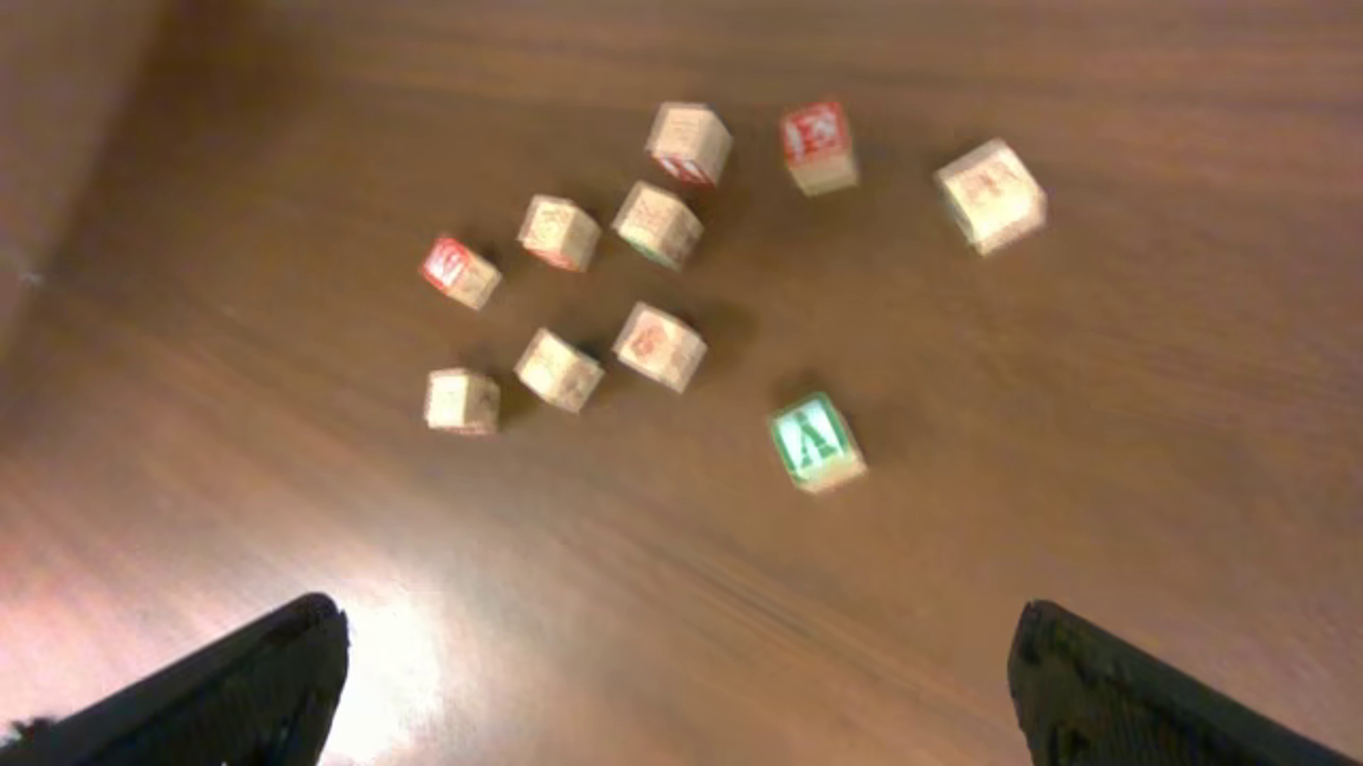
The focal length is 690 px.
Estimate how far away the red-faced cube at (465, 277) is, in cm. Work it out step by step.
True size ≈ 4.4 cm
Opposite edges: (430, 254), (488, 293)
Size in pixels = √((488 − 430)² + (293 − 254)²) = 70 px
Distance from the camera = focal length × true size ÷ size in pixels = 690 × 4.4 ÷ 70 = 43.4 cm
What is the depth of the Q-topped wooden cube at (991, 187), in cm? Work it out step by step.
True size ≈ 4.6 cm
Opposite edges: (972, 151), (1017, 238)
Size in pixels = √((1017 − 972)² + (238 − 151)²) = 98 px
Distance from the camera = focal length × true size ÷ size in pixels = 690 × 4.6 ÷ 98 = 32.4 cm
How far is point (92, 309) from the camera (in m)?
0.690
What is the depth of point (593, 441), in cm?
40.0
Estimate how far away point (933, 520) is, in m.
0.312
